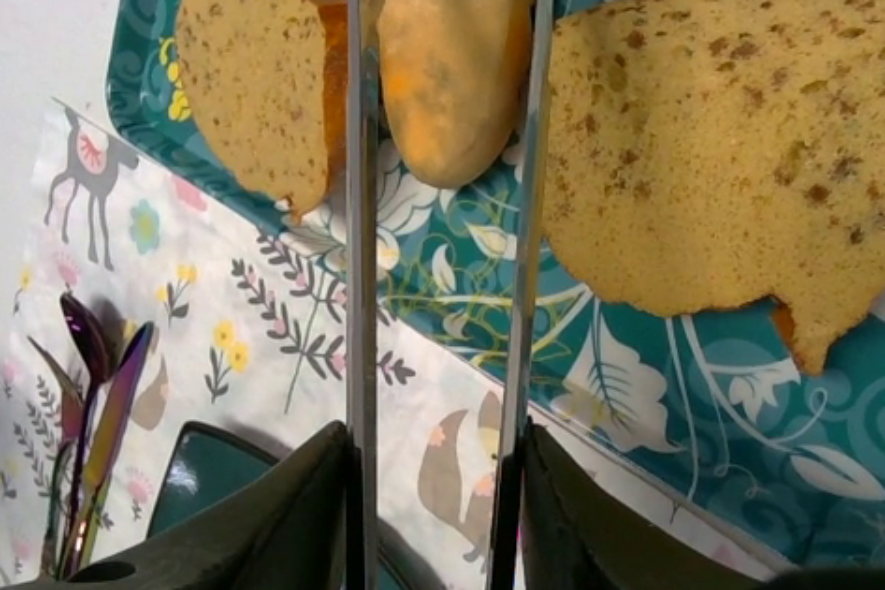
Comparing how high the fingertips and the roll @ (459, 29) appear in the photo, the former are lower.
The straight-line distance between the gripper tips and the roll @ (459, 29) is 5 inches.
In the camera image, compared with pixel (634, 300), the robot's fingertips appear lower.
